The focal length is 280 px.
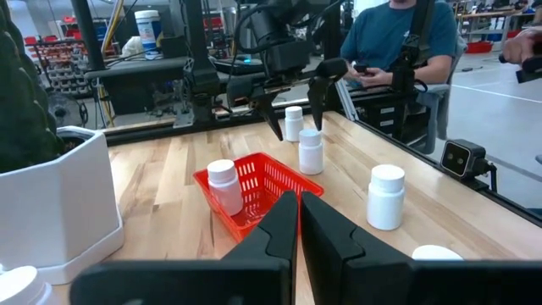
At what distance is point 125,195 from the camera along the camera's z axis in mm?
467

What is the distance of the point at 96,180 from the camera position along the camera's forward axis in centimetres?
31.3

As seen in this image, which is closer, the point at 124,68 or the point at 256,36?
the point at 256,36

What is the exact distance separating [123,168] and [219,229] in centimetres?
30.3

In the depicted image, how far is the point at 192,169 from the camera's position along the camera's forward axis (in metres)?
0.529

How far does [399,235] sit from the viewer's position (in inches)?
13.06

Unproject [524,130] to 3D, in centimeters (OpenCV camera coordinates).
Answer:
(199.4, -19.9, 215.3)

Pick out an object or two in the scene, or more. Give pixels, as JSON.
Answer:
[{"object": "seated person", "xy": [398, 42]}]

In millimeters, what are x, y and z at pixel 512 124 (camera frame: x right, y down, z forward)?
(1994, -259, 2259)

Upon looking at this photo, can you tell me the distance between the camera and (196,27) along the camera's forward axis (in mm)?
606

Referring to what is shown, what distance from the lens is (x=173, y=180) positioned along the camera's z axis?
1.625 ft

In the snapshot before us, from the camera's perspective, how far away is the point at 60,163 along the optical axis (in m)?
0.263

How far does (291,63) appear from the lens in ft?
1.175

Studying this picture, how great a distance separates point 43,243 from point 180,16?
1.684ft

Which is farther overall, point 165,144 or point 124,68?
point 124,68

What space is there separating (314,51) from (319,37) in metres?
0.411

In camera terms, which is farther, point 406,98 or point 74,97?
point 74,97
